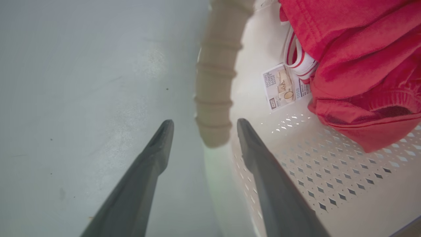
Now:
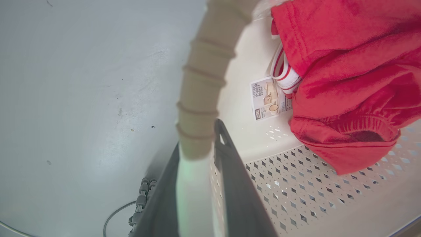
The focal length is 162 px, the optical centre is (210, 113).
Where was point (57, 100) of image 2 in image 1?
out of view
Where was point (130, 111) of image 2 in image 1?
[92, 179]
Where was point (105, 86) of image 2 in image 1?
[40, 141]
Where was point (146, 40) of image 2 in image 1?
[98, 44]
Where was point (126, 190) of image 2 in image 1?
out of view
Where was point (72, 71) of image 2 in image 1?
out of view
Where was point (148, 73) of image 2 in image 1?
[113, 110]
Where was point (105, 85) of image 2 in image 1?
[39, 140]
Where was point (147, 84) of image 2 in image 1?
[113, 131]
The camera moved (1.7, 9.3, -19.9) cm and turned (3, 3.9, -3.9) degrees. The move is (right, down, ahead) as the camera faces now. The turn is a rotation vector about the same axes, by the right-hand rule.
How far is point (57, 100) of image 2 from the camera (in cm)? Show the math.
Match in image 1: out of view, so can't triangulate
Estimated depth ≈ 36.6 cm
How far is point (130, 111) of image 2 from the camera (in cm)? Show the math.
Match in image 1: (92, 179)
Lens distortion: small
Without the rotation = (92, 179) rotated by (-3, -3.9, 3.9) degrees = (66, 184)
Parallax in y = 184 − 111 = 73 px
Pixels from centre = 184 − 113 = 71 px
Depth = (focal length × move down − pixels from centre × move ahead) / parallax = (162 × 9.3 − 71 × (-19.9)) / 73 = (1506.6 − (-1412.9)) / 73 = 2919.5 / 73 = 40.0 cm
